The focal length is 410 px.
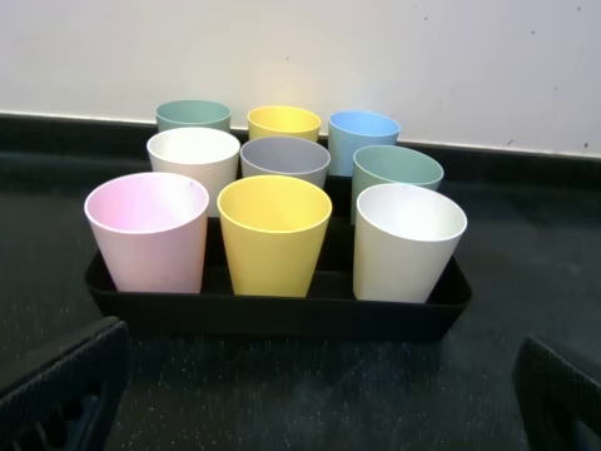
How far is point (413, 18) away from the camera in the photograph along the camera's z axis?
1.397 feet

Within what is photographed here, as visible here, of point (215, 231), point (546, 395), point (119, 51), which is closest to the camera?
point (546, 395)

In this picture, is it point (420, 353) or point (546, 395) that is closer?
point (546, 395)

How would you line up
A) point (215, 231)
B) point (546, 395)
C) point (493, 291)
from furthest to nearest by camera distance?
point (493, 291) > point (215, 231) > point (546, 395)

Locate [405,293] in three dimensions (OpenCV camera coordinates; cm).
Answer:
(7.0, 4.6, 27.3)

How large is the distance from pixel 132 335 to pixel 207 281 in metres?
0.072

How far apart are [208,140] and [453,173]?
31.5 centimetres

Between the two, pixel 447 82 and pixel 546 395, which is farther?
pixel 447 82

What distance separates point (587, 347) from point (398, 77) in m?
0.321

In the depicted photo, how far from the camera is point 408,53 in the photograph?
0.445 m

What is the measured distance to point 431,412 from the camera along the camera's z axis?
0.246 metres

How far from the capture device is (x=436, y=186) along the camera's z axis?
12.69 inches

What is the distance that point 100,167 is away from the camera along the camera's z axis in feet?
1.565

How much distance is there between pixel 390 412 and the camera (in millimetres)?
244

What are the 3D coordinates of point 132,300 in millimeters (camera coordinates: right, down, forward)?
(-105, 46, 251)

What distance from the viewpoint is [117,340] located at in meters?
0.100

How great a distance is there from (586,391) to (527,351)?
0.061 feet

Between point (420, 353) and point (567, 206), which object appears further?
point (567, 206)

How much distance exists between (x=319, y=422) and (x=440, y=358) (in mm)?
100

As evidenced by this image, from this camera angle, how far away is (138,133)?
483 mm

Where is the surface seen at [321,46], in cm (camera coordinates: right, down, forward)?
(2.2, -19.3, 43.9)

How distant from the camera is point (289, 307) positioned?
259mm

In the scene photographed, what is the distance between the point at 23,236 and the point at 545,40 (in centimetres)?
56.5
